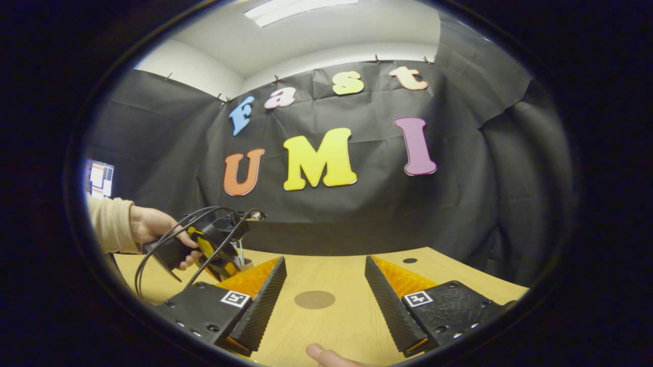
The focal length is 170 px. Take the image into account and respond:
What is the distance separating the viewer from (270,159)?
2.934 ft

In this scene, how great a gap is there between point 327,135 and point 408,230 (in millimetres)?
642

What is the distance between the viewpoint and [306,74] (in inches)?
38.64

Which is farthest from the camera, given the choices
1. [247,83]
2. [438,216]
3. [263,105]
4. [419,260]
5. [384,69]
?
[247,83]

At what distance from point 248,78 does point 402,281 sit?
3052mm

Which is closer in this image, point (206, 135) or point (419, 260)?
point (419, 260)

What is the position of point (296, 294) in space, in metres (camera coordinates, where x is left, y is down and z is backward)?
(0.088, 0.330, -0.350)

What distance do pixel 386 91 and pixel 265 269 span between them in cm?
103.1

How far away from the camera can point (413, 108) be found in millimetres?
653

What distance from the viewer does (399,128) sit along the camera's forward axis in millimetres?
656

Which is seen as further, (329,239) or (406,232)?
(329,239)

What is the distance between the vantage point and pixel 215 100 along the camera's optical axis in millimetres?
1160

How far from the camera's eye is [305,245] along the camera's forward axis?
70.9cm

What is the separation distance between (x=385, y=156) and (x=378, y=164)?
0.056 metres

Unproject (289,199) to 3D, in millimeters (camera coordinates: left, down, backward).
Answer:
(193, 64, -788)

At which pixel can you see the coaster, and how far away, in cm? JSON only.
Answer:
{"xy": [315, 299], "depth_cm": 32.4}

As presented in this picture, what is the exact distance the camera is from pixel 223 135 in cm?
108.5

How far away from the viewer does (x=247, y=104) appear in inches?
43.76
